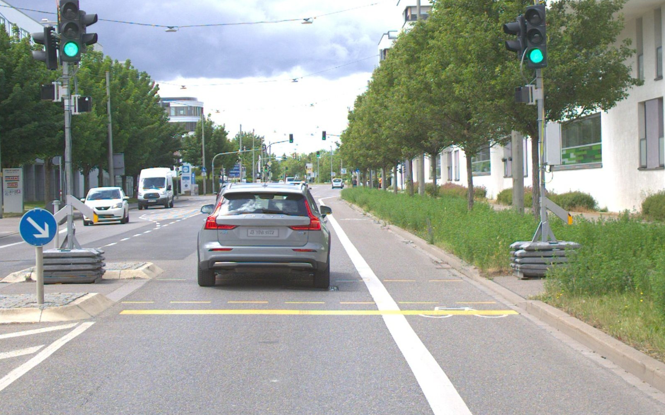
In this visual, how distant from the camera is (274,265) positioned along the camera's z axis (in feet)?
61.2

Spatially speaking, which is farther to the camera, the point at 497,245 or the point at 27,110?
the point at 27,110

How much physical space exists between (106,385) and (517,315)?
6.81 metres

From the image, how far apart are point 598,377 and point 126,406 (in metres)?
3.80

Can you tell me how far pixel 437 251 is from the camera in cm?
3021

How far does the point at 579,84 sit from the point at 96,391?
18748 mm

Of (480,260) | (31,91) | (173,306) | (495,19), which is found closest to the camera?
(173,306)

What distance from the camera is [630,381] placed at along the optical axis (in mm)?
10961

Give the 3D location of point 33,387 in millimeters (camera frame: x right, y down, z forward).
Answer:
(-2210, 1326, 10456)

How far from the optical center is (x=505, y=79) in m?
26.7

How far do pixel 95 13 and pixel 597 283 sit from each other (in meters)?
8.81

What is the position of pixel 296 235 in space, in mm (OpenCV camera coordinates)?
(-470, 366, 18668)

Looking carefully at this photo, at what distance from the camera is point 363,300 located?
1806cm

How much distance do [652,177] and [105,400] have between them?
40.8 metres

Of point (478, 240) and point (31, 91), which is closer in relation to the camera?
point (478, 240)

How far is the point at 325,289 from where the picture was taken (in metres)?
20.0

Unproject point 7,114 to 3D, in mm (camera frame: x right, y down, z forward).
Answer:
(-15965, -4534, 69380)

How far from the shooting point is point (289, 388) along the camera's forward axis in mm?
10470

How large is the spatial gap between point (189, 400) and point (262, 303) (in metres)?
7.75

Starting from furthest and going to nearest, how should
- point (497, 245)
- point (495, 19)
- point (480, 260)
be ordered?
point (495, 19), point (480, 260), point (497, 245)

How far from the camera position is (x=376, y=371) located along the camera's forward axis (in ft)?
37.8

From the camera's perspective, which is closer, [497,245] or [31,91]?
[497,245]

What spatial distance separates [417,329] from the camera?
48.2ft
